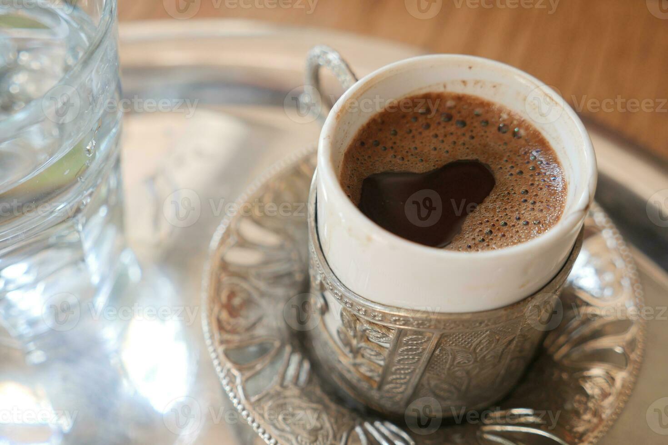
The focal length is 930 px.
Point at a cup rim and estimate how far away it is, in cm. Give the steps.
Position in the image: (439, 252)
Edges: (319, 146), (594, 184)
Span in pixels = sqrt((594 - 319)**2 + (184 - 146)**2) = 278 px
Real span ~ 6.0 cm
Depth = focal length * real span / span in pixels = 930 * 6.0 / 278 = 20.1 cm
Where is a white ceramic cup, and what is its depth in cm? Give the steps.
Position in the image: (435, 266)
Edges: (341, 280), (563, 102)
Span in pixels = sqrt((563 - 341)**2 + (280 - 102)**2) = 285 px
Real span ~ 6.2 cm
Depth = focal length * real span / span in pixels = 930 * 6.2 / 285 = 20.2 cm
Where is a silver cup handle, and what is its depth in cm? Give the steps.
Position in the image: (314, 78)
Edges: (314, 113), (332, 48)
Span in pixels = sqrt((332 - 314)**2 + (113 - 48)**2) = 67 px
Real span ~ 1.7 cm
Depth = focal length * real span / span in pixels = 930 * 1.7 / 67 = 23.6 cm
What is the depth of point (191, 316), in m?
0.27
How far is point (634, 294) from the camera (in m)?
0.26
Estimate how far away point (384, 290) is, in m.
0.20
